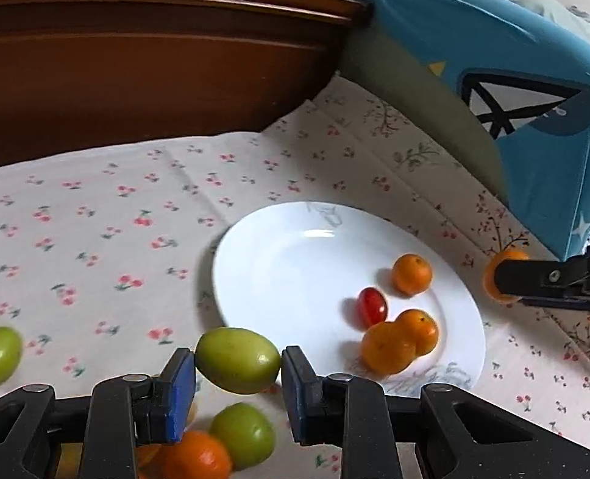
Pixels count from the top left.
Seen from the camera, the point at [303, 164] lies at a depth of 46.2 centimeters.
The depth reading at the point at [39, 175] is 32.5 centimeters.
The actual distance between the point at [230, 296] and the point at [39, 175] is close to 19.3 centimeters.
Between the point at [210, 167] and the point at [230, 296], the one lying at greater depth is the point at [210, 167].
